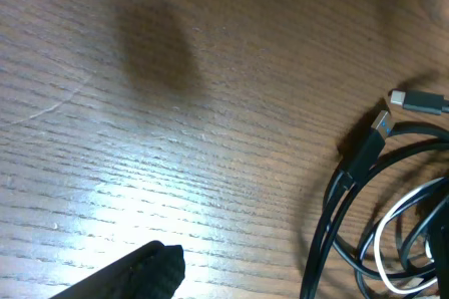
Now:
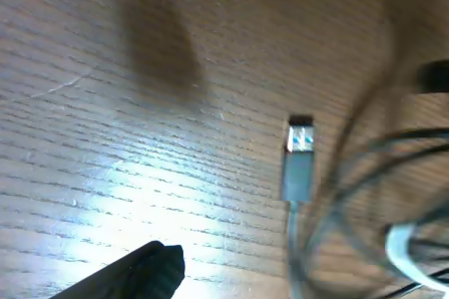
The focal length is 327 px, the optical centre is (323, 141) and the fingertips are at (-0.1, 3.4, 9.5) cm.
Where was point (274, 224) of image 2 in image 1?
[257, 240]
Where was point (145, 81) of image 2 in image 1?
[127, 105]
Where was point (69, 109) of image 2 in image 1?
[49, 134]
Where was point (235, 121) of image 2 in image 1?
[216, 141]
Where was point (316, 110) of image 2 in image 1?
[296, 128]
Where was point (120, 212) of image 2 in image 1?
[103, 234]
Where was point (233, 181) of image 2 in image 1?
[216, 199]
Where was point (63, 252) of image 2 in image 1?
[44, 276]
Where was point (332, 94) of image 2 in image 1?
[312, 112]
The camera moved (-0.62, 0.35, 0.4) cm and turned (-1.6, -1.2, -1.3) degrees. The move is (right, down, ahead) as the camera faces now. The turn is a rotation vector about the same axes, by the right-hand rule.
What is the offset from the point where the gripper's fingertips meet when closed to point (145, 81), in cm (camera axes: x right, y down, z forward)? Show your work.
In image 1: (127, 105)
Lens distortion: small
Corrected for the turn = (127, 105) rotated by (1.6, 1.2, 1.3) degrees = (136, 92)
Disparity in y = 92 - 81 = 11 px
Pixels from centre = 92 - 141 = -49 px
Depth = (focal length * move down - pixels from centre * move ahead) / disparity = (327 * 0.35 - (-49) * 0.4) / 11 = (114.45 - (-19.6)) / 11 = 134.05 / 11 = 12.2 cm
Right of the camera = (x - centre x) * depth / focal length = (145 - 323) * 12.2 / 327 = -6.6 cm
Down from the camera = (y - centre y) * depth / focal length = (81 - 141) * 12.2 / 327 = -2.2 cm
From the fingertips = (right, down, depth) - fingertips = (-6.6, -2.2, 12.2) - (-0.1, 3.4, 9.5) = (-6.5, -5.6, 2.7) cm
Between the fingers? no
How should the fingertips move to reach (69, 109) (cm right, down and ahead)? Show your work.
In image 1: (49, 134)
Lens distortion: small
Corrected for the turn = (49, 134) rotated by (1.6, 1.2, 1.3) degrees = (60, 119)
Disparity in y = 119 - 109 = 10 px
Pixels from centre = 119 - 141 = -22 px
Depth = (focal length * move down - pixels from centre * move ahead) / disparity = (327 * 0.35 - (-22) * 0.4) / 10 = (114.45 - (-8.8)) / 10 = 123.25 / 10 = 12.3 cm
Right of the camera = (x - centre x) * depth / focal length = (69 - 323) * 12.3 / 327 = -9.6 cm
Down from the camera = (y - centre y) * depth / focal length = (109 - 141) * 12.3 / 327 = -1.2 cm
From the fingertips = (right, down, depth) - fingertips = (-9.6, -1.2, 12.3) - (-0.1, 3.4, 9.5) = (-9.5, -4.6, 2.8) cm
Between the fingers? no
